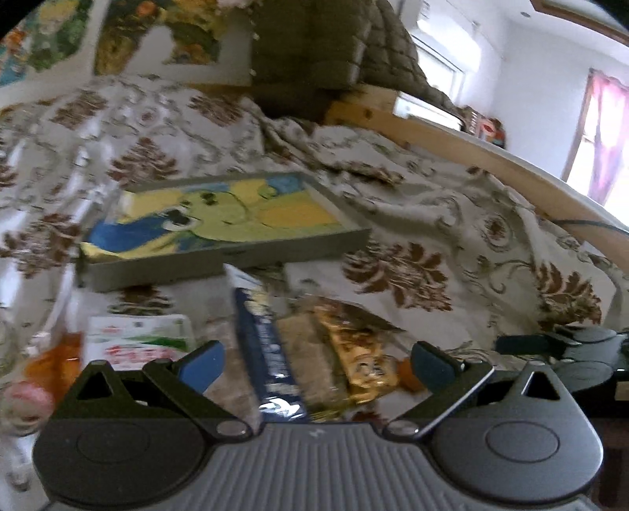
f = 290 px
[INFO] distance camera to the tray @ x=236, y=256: 31 centimeters
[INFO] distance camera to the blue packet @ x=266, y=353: 21 centimeters
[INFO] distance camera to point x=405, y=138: 61 centimeters
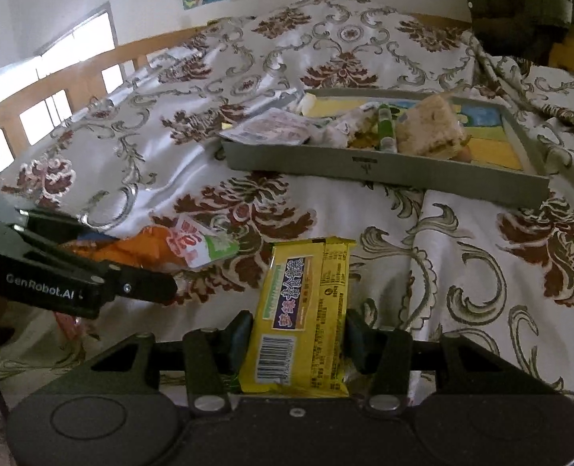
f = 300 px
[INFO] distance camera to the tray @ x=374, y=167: 27 centimeters
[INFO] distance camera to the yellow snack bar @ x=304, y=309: 14 centimeters
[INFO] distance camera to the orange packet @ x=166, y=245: 18 centimeters
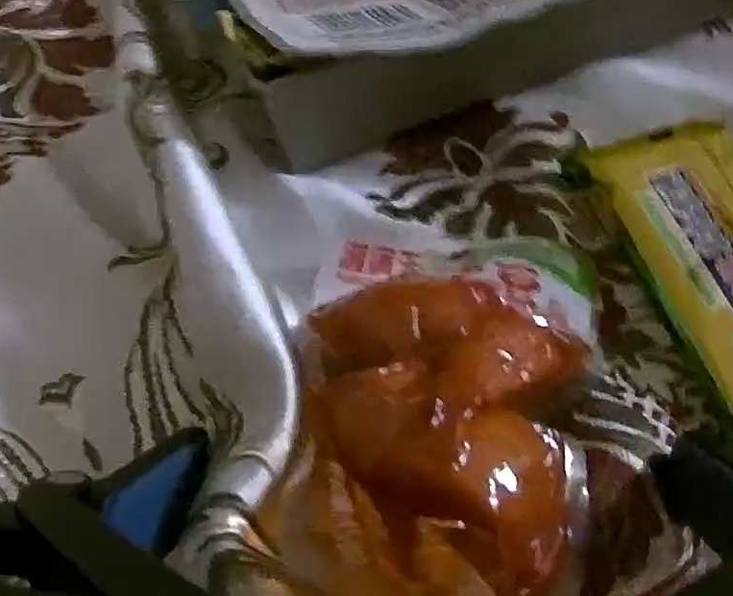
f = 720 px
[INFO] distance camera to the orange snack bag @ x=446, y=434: 13 centimeters
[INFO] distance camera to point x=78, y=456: 16 centimeters
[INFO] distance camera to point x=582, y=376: 15 centimeters
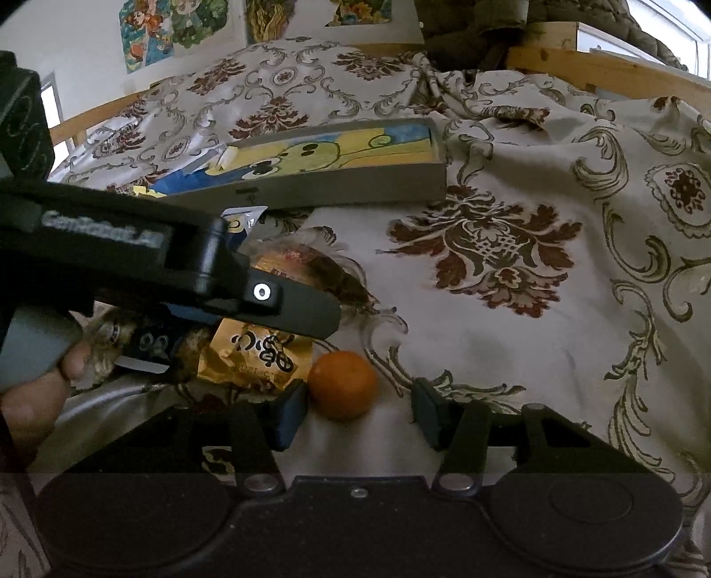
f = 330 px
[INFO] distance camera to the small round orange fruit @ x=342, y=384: 15 centimeters
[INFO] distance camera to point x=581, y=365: 15 centimeters
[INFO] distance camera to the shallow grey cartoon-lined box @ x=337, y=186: 28 centimeters
